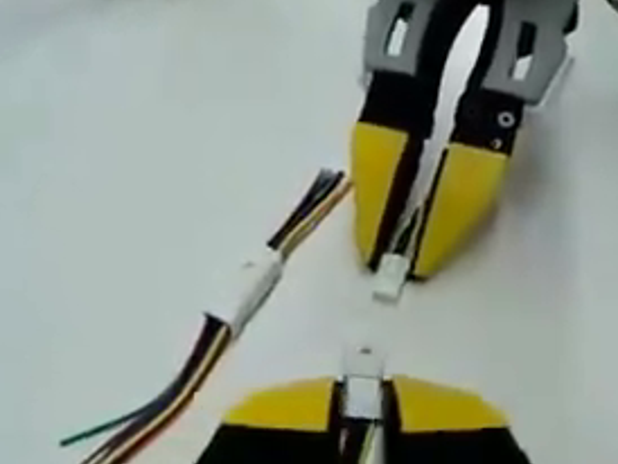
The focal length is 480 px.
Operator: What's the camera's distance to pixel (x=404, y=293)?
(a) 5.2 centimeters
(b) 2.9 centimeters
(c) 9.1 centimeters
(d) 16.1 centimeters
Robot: d
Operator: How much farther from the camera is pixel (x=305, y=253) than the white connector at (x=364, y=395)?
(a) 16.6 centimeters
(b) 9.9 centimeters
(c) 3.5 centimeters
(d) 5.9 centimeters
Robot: d
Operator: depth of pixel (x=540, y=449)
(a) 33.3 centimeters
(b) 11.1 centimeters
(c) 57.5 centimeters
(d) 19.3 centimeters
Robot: b
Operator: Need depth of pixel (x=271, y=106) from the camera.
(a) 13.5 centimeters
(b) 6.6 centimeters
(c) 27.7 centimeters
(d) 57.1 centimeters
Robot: c
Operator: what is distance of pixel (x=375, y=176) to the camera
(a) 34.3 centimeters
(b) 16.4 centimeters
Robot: b
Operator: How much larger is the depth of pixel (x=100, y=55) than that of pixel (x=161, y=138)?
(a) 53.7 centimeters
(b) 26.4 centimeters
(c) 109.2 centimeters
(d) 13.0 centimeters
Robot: d
